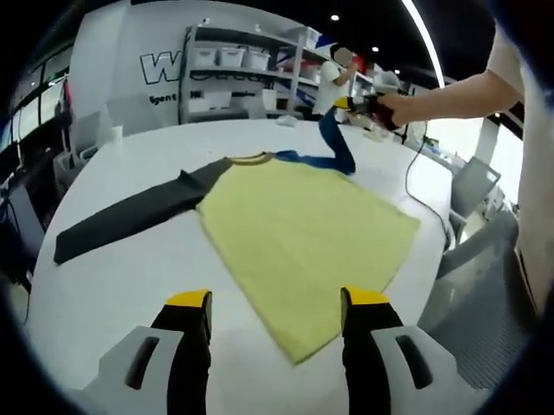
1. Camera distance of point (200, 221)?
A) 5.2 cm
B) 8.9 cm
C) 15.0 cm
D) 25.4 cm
D
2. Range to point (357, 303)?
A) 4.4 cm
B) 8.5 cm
B
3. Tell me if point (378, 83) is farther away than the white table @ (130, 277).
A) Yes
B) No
A
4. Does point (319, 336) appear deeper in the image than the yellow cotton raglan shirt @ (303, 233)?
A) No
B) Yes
A
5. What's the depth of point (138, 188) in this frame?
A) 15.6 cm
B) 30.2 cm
B
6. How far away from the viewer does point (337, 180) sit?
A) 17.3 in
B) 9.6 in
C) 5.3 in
A
